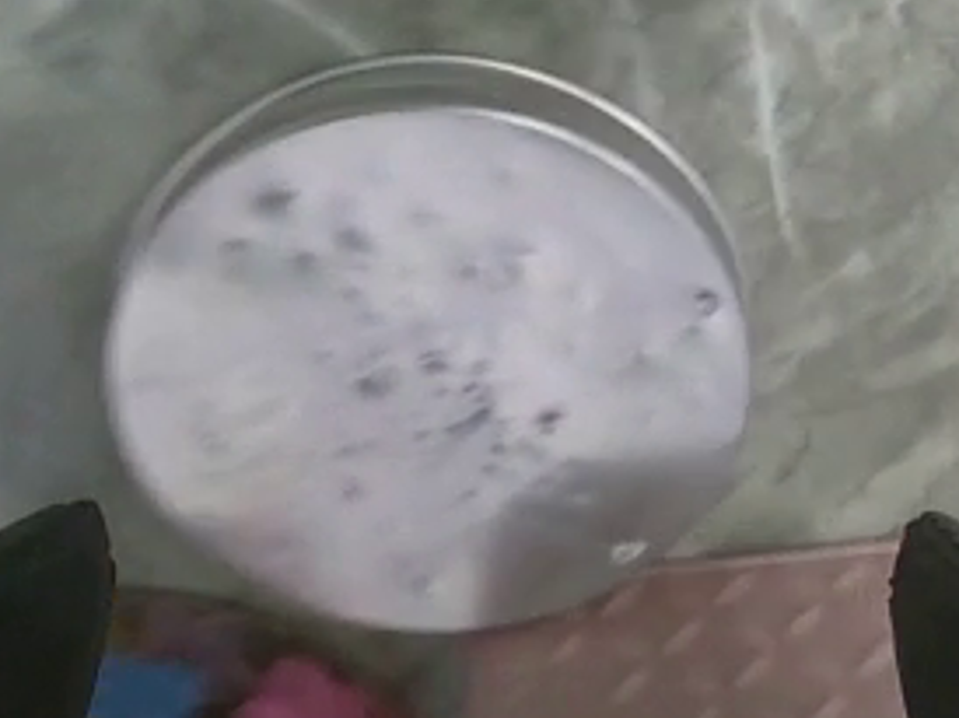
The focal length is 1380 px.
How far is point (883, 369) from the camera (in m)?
0.195
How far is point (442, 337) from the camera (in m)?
0.178
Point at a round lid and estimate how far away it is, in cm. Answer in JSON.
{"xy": [432, 383], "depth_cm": 18.1}
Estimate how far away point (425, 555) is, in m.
0.196
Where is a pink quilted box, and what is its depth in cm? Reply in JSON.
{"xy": [792, 677], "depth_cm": 19.2}
